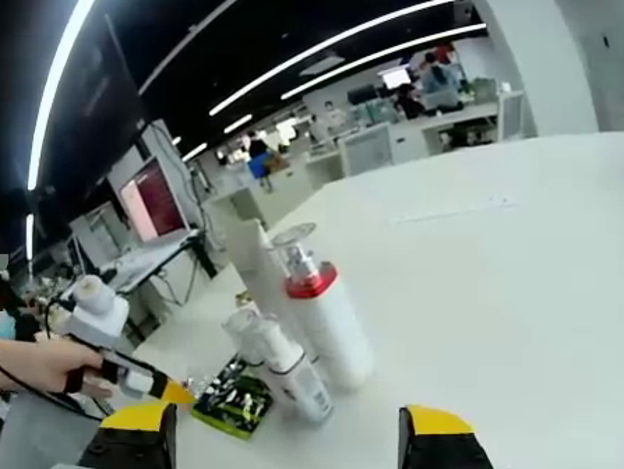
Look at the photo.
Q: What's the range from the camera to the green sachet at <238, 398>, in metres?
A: I'd say 0.299m.
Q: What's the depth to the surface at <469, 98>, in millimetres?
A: I'd say 3150mm.
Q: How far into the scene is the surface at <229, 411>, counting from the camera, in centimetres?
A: Maybe 28.3cm.
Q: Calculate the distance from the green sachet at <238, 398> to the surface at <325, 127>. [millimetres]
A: I get 5670mm.
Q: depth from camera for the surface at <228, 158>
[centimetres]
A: It's roughly 530.6cm from the lens.
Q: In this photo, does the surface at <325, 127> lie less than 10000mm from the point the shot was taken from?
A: yes
